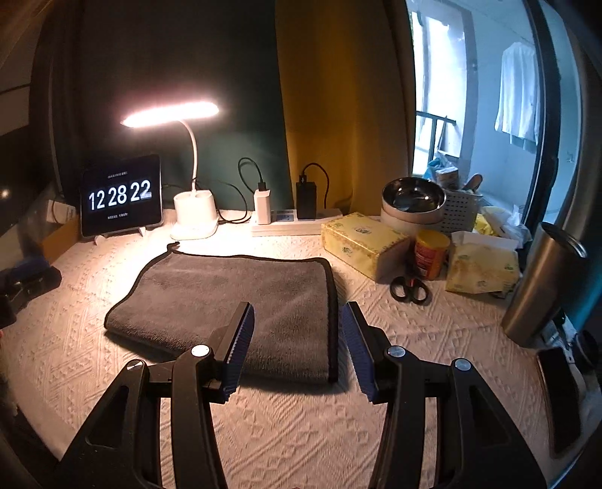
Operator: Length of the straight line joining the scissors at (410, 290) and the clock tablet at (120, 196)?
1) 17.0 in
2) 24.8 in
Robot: 2
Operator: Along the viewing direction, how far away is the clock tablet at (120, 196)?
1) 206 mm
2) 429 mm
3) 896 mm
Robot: 2
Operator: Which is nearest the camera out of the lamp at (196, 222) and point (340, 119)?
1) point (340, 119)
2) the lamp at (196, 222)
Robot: 1
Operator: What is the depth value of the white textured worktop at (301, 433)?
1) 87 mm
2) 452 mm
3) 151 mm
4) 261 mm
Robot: 3
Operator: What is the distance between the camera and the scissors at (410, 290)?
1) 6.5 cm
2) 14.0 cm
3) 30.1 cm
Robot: 3
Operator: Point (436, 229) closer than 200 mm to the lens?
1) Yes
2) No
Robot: 2
